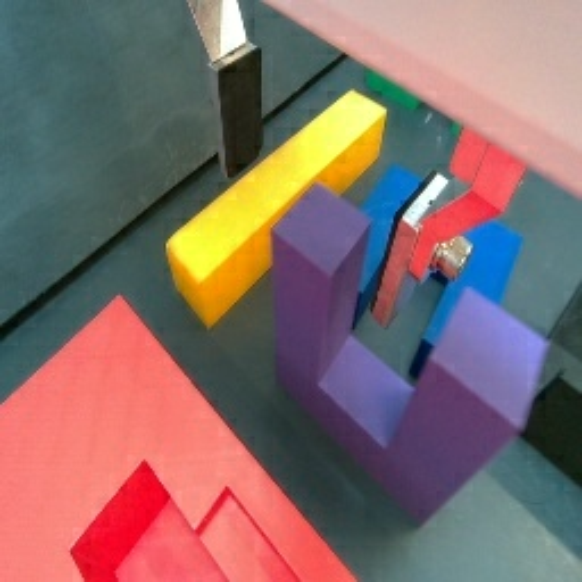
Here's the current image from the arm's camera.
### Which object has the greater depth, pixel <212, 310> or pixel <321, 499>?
pixel <212, 310>

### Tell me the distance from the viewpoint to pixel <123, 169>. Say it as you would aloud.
twenty-seven centimetres

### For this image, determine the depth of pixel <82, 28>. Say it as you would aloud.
twenty-six centimetres

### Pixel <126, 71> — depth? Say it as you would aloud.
twenty-seven centimetres

